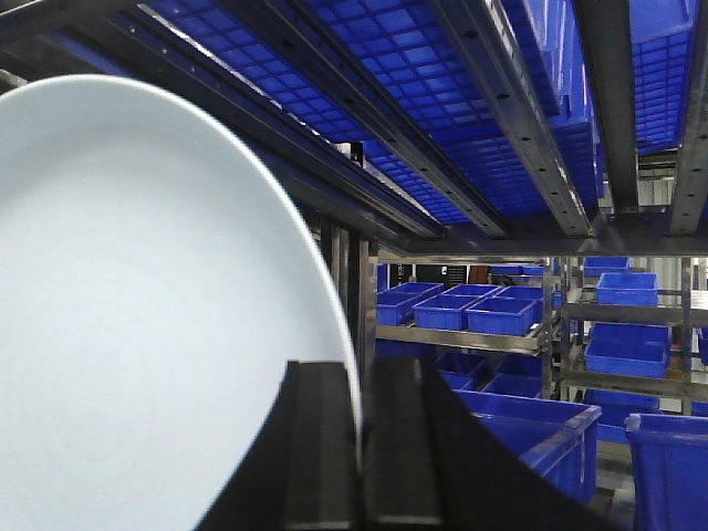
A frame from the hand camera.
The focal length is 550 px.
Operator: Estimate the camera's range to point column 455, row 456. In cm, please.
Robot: Close to 8 centimetres.
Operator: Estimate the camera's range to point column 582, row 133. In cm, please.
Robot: Close to 70 centimetres.
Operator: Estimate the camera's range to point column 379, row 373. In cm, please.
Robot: Close to 11 centimetres.
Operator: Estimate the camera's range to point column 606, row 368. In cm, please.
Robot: Close to 227 centimetres.
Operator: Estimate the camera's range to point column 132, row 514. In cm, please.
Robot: Close to 16 centimetres.
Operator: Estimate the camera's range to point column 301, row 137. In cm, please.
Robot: Close to 74 centimetres.
